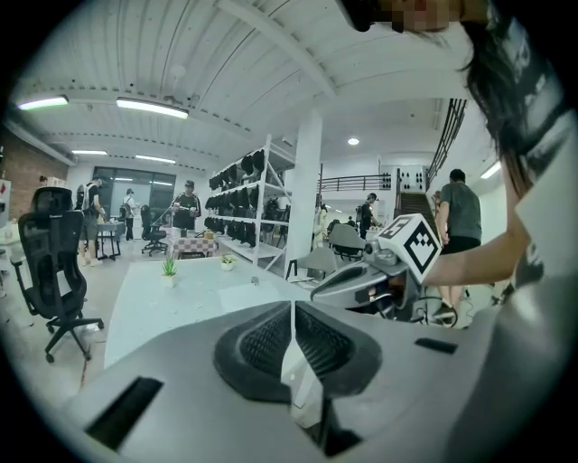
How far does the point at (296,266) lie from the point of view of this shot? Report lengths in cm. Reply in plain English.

Looking through the camera, the point at (296,266) is about 152.3 centimetres away.

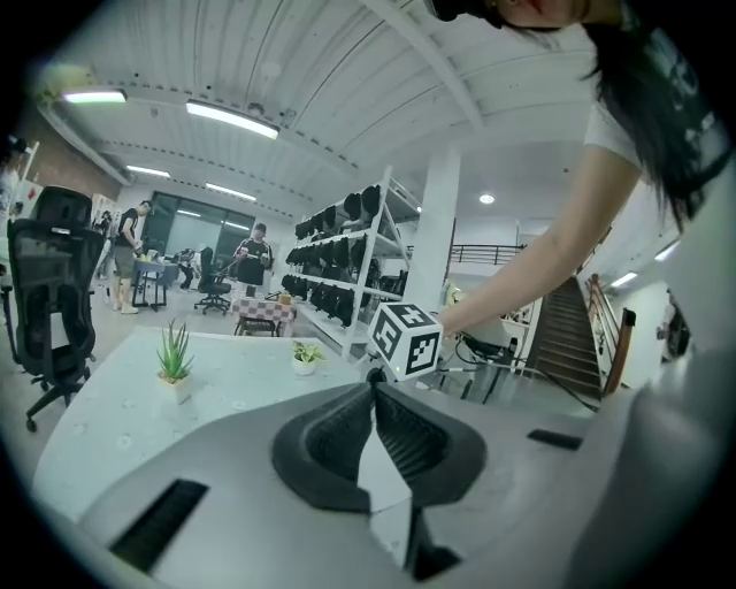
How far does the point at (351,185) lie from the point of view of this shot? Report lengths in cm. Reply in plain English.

Looking through the camera, the point at (351,185) is about 299.4 centimetres away.

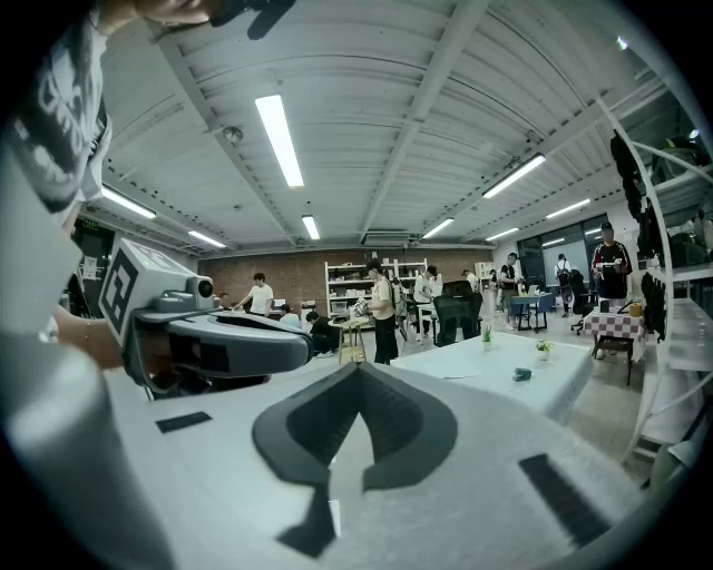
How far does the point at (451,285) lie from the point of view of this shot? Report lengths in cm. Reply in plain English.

Looking through the camera, the point at (451,285) is about 166.7 centimetres away.

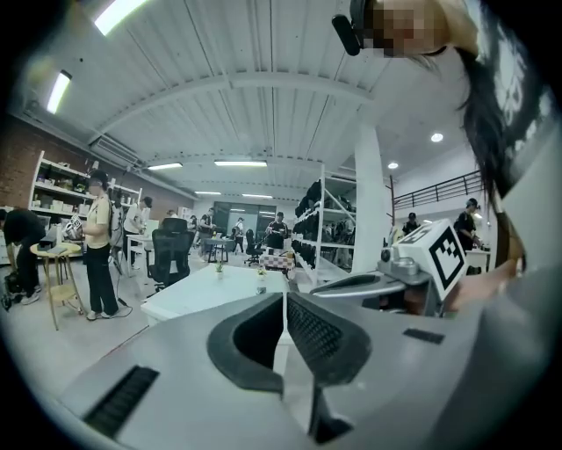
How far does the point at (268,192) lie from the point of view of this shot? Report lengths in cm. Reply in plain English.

Looking through the camera, the point at (268,192) is about 463.2 centimetres away.

